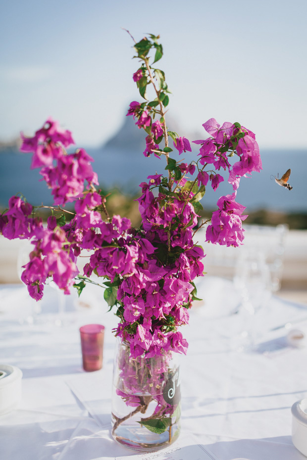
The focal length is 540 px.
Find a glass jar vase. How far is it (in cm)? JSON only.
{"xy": [145, 399], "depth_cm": 80.6}
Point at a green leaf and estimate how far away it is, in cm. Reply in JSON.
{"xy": [156, 424], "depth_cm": 81.4}
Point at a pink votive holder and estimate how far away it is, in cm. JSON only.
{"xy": [92, 346], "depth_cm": 110.5}
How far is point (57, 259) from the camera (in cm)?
64.0
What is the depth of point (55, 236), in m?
0.65
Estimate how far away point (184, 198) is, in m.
0.75
